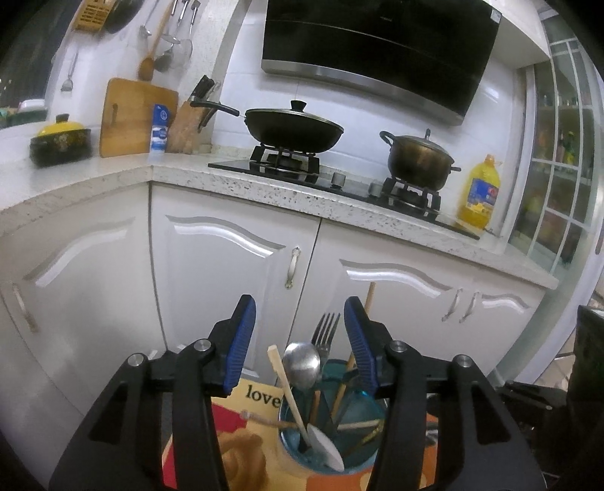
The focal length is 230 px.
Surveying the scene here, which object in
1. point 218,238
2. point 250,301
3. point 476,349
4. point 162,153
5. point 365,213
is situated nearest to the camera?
point 250,301

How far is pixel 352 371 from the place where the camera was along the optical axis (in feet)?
0.679

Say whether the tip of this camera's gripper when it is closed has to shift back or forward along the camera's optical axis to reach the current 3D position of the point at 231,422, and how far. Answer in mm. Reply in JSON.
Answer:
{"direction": "forward", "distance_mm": 117}

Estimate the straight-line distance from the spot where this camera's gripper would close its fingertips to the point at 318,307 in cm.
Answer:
46.2

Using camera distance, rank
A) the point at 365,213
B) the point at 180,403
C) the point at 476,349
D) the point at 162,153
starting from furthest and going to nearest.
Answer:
1. the point at 162,153
2. the point at 476,349
3. the point at 365,213
4. the point at 180,403

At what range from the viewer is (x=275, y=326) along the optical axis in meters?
0.617

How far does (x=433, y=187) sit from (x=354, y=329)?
720 mm

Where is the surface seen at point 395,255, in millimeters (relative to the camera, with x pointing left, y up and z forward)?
(-218, -19, 494)

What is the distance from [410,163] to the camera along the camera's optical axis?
625 millimetres

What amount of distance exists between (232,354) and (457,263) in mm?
576

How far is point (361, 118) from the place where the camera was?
0.872 meters

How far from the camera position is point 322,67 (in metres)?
0.719

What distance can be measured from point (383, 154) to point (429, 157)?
355 mm

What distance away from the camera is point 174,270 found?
0.595 m

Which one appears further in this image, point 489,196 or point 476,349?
point 489,196

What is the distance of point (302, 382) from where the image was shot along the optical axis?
18.9 cm

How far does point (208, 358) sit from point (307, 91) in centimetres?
106.3

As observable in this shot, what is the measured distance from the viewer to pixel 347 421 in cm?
21.0

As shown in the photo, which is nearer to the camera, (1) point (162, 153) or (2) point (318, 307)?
(2) point (318, 307)

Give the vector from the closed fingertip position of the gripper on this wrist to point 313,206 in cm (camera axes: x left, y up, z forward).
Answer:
(-3.0, 11.5, 32.4)

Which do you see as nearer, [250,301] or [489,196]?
[250,301]

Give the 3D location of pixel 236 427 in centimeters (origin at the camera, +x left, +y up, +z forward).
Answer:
(8.5, -24.8, 24.1)

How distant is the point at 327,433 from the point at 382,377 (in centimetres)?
19.9

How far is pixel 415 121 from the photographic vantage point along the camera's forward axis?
0.837 metres

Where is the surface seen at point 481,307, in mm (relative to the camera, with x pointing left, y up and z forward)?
(-538, -176, 515)

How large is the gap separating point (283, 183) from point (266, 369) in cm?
59.5

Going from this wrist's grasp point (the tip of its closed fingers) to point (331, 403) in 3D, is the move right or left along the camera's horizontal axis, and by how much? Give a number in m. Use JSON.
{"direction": "right", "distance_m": 0.039}
